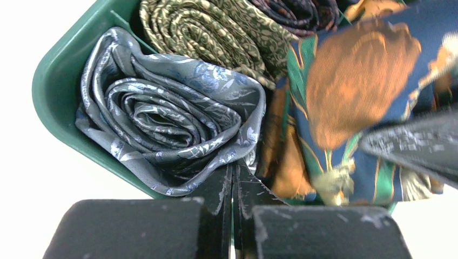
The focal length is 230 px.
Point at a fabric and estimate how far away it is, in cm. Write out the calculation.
Position in the image: (170, 111)
Edges: (142, 180), (189, 58)
Size in the image = sqrt((189 - 142)^2 + (180 - 58)^2) = 131 px
Physical size: about 6.6 cm
Depth = focal length * physical size / size in the image = 230 * 6.6 / 131 = 11.6 cm
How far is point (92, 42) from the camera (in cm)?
11.9
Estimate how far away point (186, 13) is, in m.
0.136
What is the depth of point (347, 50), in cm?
9.7
